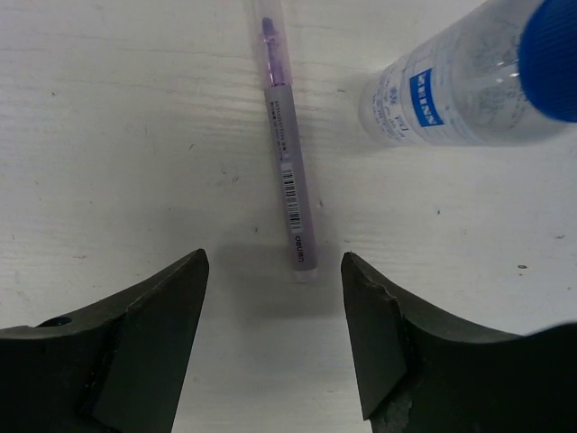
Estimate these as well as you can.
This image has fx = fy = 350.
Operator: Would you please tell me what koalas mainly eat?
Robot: Koalas mainly eat eucalyptus leaves.
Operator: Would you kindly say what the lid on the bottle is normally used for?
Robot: It is used to close the bottle and keep its contents from spilling.
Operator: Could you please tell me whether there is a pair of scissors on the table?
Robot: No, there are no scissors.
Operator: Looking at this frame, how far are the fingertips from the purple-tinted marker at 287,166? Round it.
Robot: Around 4 cm
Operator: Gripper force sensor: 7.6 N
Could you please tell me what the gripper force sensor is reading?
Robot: The gripper force sensor is reading 7.6 N.
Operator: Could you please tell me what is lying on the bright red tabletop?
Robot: The tabletop is pale grey or white, not red.
